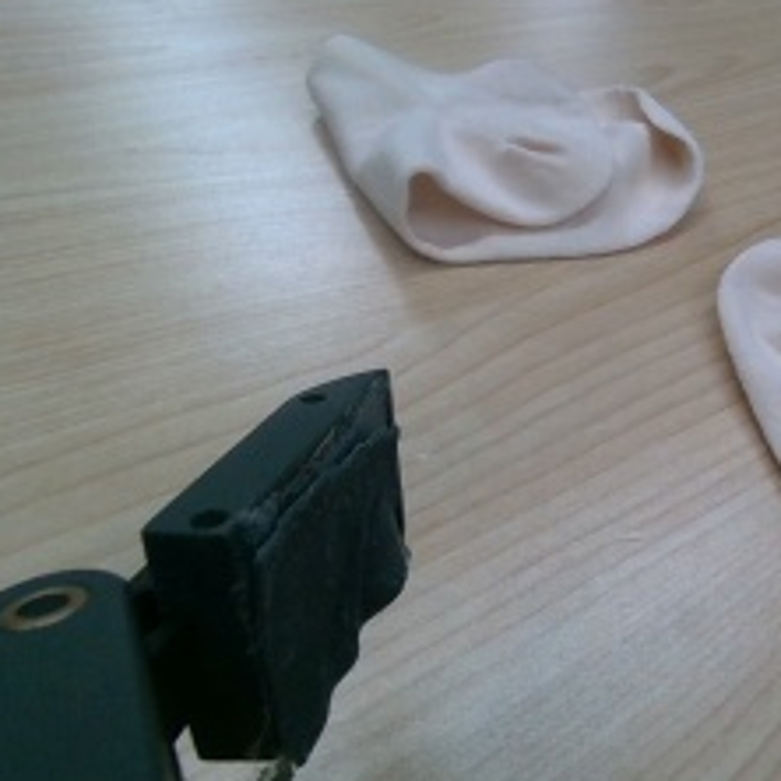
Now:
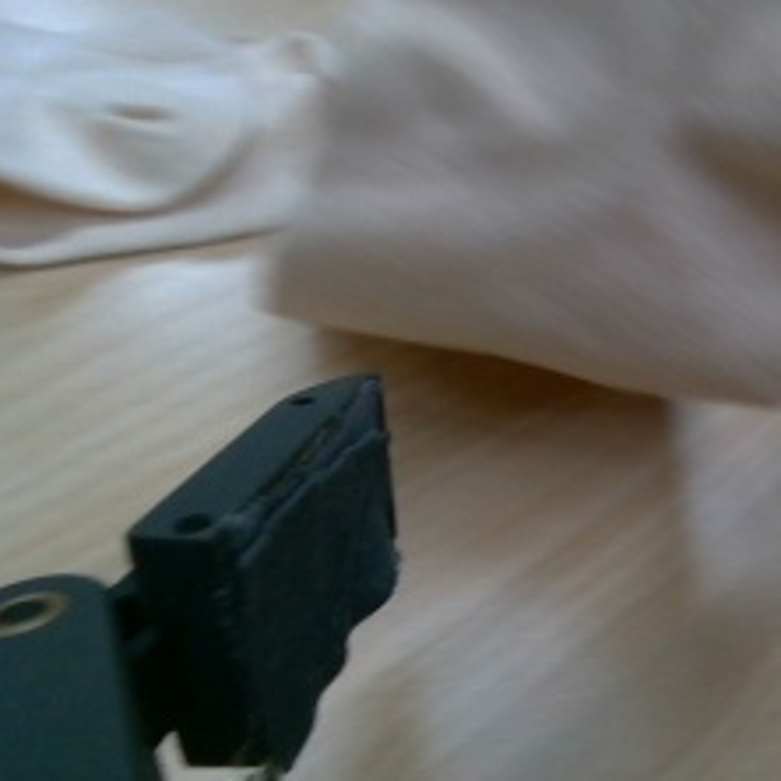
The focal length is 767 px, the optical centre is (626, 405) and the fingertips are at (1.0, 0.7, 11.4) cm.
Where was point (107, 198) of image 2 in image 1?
[511, 213]
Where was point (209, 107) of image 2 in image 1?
[585, 145]
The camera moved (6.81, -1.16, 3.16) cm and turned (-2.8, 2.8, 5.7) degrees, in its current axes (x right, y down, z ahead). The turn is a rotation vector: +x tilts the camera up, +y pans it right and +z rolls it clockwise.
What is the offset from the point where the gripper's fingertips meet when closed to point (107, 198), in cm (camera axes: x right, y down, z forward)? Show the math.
Match in image 1: (511, 213)
Lens distortion: small
Without the rotation = (511, 213) rotated by (2.8, -2.8, -5.7) degrees = (450, 185)
Shift in x = 450 − 107 = 343 px
Pixels from centre = 450 − 626 = -176 px
Depth = (focal length × move right − pixels from centre × move ahead) / shift = (767 × 6.81 − (-176) × 3.16) / 343 = (5223.27 − (-556.16)) / 343 = 5779.43 / 343 = 16.8 cm
Right of the camera ≈ -11.5 cm
Down from the camera ≈ -4.6 cm
Offset = (right, down, depth) − fingertips = (-11.5, -4.6, 16.8) − (1.0, 0.7, 11.4) = (-12.5, -5.3, 5.4) cm
Between the fingers? no
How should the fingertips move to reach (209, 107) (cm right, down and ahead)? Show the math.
Match in image 1: (585, 145)
Lens distortion: small
Without the rotation = (585, 145) rotated by (2.8, -2.8, -5.7) degrees = (518, 109)
Shift in x = 518 − 209 = 309 px
Pixels from centre = 518 − 626 = -108 px
Depth = (focal length × move right − pixels from centre × move ahead) / shift = (767 × 6.81 − (-108) × 3.16) / 309 = (5223.27 − (-341.28)) / 309 = 5564.55 / 309 = 18.0 cm
Right of the camera ≈ -9.9 cm
Down from the camera ≈ -7.1 cm
Offset = (right, down, depth) − fingertips = (-9.9, -7.1, 18.0) − (1.0, 0.7, 11.4) = (-10.9, -7.8, 6.6) cm
Between the fingers? no
